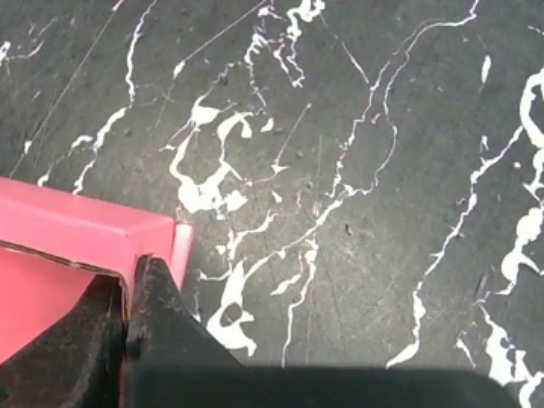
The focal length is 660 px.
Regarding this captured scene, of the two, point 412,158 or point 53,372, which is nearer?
point 53,372

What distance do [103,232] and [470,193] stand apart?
16.8cm

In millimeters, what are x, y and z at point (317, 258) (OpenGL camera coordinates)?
(16, -20, -247)

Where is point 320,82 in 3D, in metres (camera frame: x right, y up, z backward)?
(0.017, 0.045, -0.252)

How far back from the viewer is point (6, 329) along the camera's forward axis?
0.196m

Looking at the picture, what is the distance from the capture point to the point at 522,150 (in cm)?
26.3

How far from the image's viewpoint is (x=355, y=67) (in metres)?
0.254

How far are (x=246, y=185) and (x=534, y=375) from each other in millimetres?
126

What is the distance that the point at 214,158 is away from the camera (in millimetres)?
243

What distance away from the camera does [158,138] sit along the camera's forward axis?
0.240 metres

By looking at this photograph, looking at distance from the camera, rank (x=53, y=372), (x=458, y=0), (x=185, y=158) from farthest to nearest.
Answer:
(x=458, y=0)
(x=185, y=158)
(x=53, y=372)

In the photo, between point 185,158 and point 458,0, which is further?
point 458,0

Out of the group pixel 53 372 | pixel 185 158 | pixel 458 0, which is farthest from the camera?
pixel 458 0

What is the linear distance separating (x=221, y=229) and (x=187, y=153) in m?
0.031

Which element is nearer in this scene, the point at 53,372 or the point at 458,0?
the point at 53,372

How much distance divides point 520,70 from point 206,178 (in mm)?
126

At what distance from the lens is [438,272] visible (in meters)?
0.254

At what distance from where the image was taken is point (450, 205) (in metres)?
0.257

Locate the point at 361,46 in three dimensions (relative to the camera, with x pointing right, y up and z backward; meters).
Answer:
(0.033, 0.059, -0.255)

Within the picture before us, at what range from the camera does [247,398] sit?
0.033 metres

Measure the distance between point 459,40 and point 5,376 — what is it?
0.744 ft

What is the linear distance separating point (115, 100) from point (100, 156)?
0.071 ft

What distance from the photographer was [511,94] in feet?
0.864
